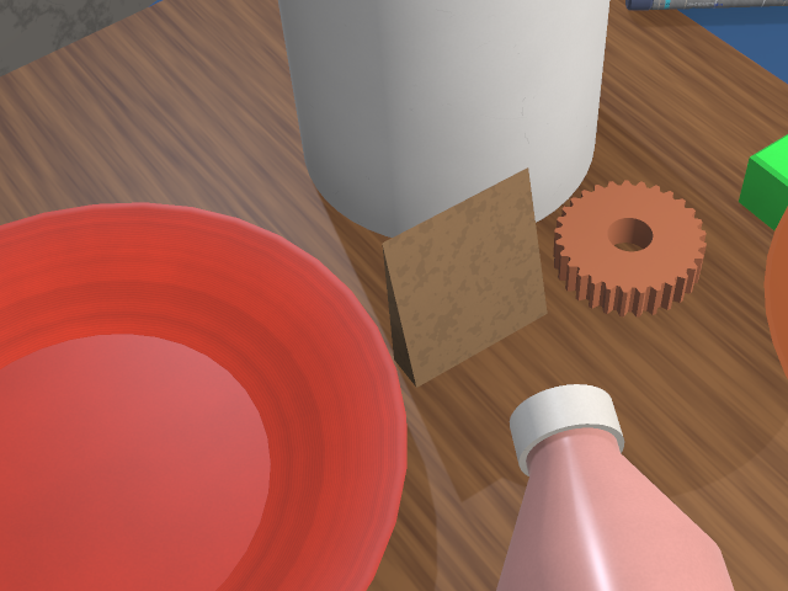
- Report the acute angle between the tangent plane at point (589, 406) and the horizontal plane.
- 21 degrees
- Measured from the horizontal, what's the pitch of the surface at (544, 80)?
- 90 degrees
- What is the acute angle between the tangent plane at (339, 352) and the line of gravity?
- 63 degrees
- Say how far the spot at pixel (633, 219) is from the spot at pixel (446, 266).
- 81 mm
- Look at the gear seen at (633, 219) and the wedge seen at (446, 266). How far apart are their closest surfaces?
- 11 mm
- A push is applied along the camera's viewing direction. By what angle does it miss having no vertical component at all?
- 51 degrees
